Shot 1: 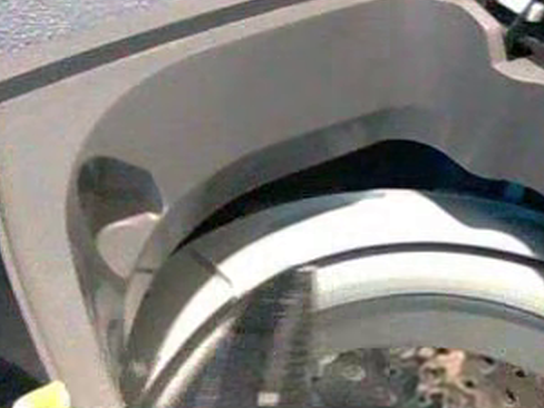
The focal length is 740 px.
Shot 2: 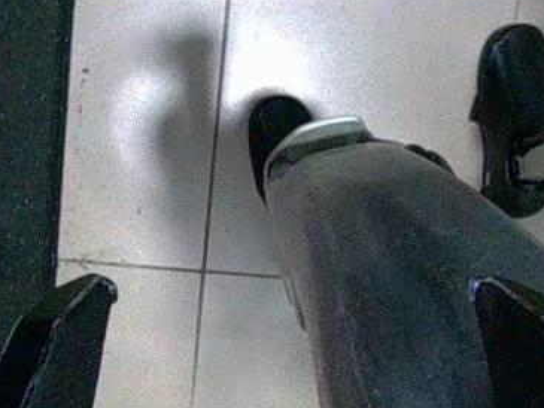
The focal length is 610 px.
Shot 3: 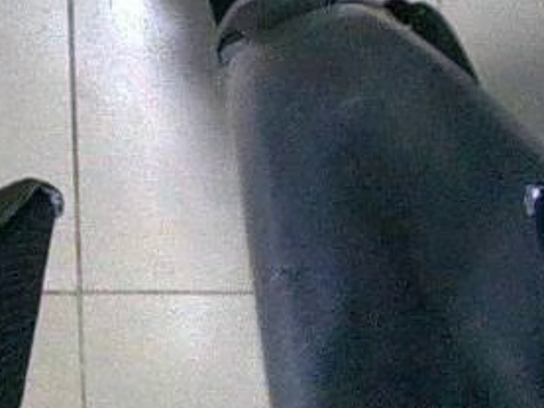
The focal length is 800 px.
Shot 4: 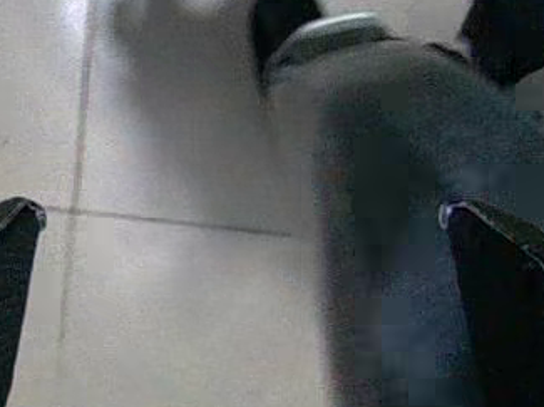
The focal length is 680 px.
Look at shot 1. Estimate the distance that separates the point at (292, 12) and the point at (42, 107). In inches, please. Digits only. 5.0
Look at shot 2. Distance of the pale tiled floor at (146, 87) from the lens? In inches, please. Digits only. 22.8
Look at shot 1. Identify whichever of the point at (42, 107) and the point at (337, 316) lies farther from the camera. point at (337, 316)
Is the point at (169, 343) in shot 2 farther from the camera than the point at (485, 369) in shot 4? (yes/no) yes
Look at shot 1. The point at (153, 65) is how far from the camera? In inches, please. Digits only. 13.0
